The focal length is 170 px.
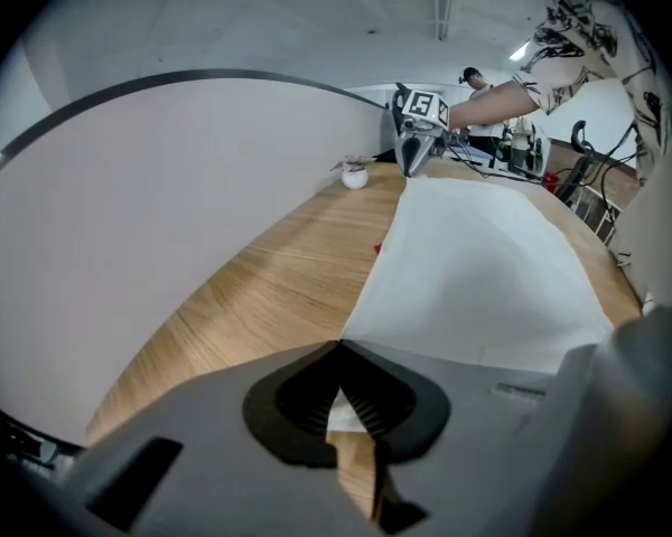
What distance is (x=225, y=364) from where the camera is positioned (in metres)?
0.120

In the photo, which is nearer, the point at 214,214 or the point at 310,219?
the point at 214,214

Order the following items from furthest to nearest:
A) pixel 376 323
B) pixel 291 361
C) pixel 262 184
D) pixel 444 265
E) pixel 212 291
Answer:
pixel 262 184 → pixel 212 291 → pixel 444 265 → pixel 376 323 → pixel 291 361

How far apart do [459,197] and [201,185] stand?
16.52 inches

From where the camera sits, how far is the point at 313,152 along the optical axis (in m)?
0.319

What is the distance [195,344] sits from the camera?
0.434ft

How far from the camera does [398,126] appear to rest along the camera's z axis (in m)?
0.673

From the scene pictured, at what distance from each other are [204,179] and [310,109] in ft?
0.875

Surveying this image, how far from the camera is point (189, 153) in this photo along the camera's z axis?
0.130 m

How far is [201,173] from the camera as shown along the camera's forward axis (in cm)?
15.1

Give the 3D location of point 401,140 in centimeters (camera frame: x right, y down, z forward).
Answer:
(15.7, -30.3, 32.8)

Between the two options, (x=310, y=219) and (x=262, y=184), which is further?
(x=310, y=219)

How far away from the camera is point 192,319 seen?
0.153 metres

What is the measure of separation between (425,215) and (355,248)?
13.2 centimetres

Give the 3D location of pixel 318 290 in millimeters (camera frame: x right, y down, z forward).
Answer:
(-17, 22, 171)

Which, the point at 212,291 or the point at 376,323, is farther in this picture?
the point at 212,291

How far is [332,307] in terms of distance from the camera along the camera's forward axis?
15.5cm

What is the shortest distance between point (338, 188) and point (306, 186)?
90 mm

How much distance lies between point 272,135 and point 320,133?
0.153 metres

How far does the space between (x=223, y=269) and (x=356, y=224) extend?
206 mm

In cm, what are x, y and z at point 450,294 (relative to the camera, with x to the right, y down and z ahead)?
(10.5, 2.5, 13.9)

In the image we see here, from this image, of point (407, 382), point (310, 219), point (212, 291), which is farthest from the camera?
point (310, 219)

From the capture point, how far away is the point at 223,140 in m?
0.157
